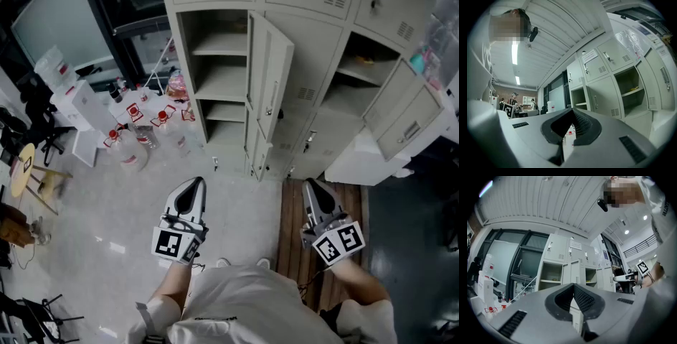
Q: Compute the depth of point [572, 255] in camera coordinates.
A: 71.2 centimetres.
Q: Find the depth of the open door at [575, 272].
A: 44.2 centimetres.
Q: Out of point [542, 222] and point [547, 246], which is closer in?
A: Point [547, 246].
